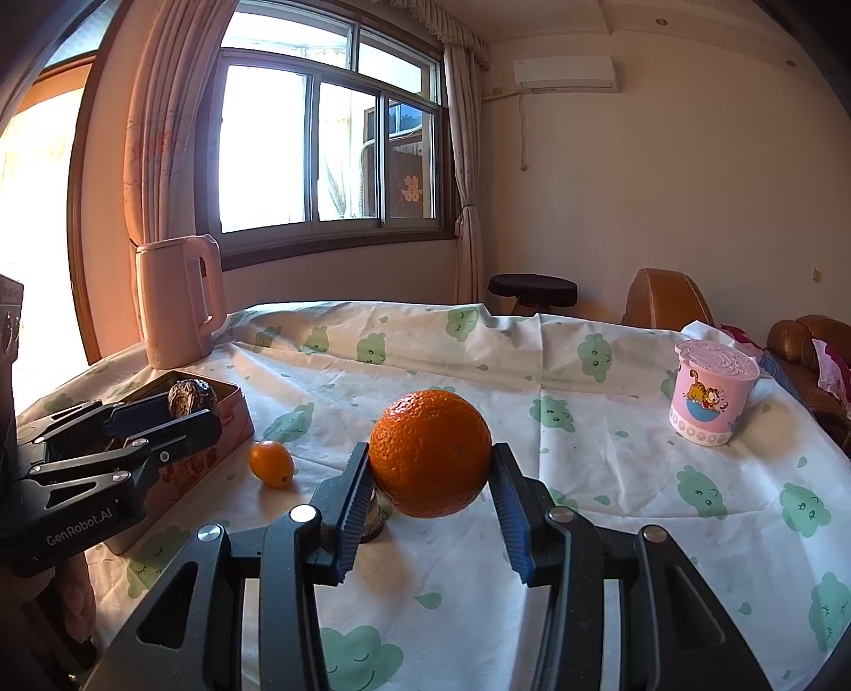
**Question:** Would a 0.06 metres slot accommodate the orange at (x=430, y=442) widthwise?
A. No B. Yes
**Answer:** B

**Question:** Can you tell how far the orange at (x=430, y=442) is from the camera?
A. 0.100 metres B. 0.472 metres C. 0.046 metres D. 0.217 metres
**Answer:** A

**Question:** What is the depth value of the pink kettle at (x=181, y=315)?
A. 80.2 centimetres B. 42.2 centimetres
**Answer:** B

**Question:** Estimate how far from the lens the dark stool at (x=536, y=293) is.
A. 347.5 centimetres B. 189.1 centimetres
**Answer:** B

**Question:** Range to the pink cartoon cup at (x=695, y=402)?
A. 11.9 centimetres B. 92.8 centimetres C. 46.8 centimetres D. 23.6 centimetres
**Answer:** D

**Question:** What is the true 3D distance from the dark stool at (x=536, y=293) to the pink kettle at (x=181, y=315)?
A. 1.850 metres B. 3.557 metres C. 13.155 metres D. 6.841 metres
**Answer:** A

